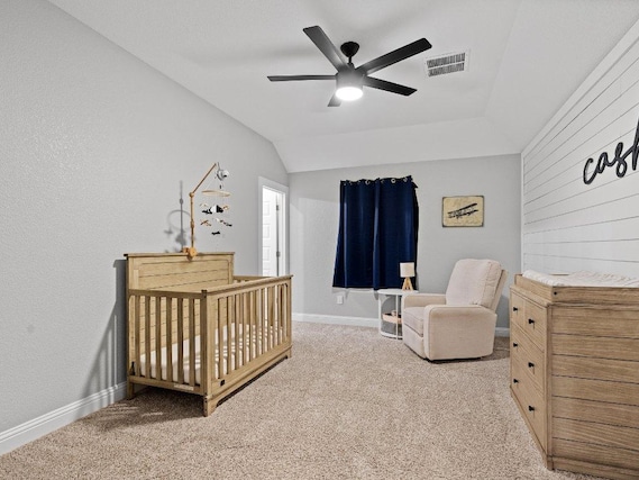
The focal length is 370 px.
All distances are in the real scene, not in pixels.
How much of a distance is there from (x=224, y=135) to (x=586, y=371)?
3.45 m

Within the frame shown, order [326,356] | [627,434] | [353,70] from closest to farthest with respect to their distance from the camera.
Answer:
1. [627,434]
2. [353,70]
3. [326,356]

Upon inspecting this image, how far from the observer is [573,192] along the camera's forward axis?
270cm

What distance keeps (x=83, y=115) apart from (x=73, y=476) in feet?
6.61

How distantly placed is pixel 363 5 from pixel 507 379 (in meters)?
2.88

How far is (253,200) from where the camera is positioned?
4277 mm

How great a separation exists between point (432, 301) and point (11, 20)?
13.3 feet

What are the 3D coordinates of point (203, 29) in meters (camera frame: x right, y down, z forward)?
(-0.74, -1.34, 2.33)

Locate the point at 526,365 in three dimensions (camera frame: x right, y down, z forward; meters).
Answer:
(1.23, 0.75, 2.20)

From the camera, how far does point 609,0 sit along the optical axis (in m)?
1.81

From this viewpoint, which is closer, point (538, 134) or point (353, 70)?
point (353, 70)

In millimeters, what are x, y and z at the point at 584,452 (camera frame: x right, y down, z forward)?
(1247, 999, 1743)

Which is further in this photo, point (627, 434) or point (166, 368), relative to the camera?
point (166, 368)

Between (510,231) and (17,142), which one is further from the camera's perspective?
(510,231)

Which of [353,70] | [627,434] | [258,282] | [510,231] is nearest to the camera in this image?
[627,434]

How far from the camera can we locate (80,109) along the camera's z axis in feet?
7.51

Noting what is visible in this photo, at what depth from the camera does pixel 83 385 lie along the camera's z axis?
2.31m

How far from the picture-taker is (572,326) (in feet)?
5.84

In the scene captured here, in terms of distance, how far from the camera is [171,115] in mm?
3035

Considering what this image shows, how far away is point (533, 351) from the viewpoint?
2.03m

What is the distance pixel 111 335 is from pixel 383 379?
204cm

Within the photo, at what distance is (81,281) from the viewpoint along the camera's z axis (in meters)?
2.28

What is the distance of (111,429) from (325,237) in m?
3.44
